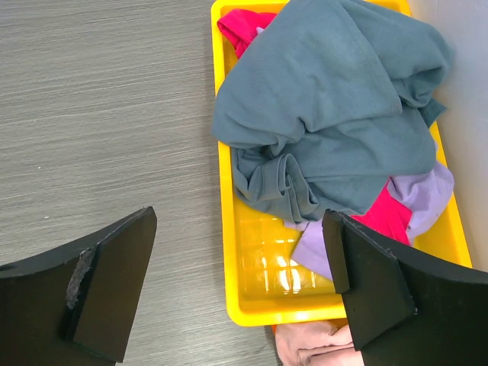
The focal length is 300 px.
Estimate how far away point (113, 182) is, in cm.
36.5
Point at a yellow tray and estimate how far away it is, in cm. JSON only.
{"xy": [270, 290], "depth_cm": 34.0}
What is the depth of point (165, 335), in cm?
32.5
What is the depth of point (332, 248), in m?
0.139
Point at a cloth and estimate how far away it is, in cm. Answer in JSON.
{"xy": [325, 110], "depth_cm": 28.5}
